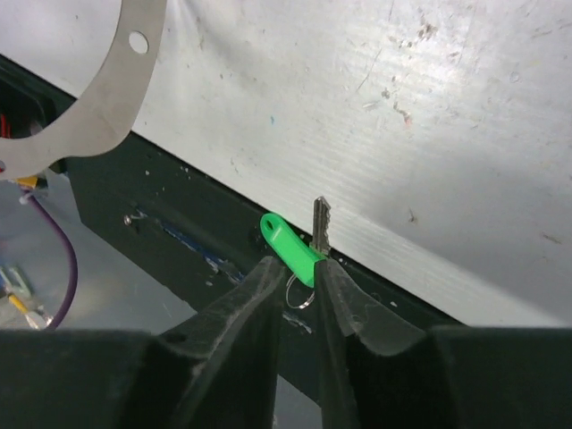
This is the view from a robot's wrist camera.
Does the TCP fall short of the silver blade at (320, 241) after 1.9 inches along its heading? Reply YES or NO.
=> NO.
How far left or right of the fingertips is the silver blade at (320, 241)?
=> Right by 0.4 inches.
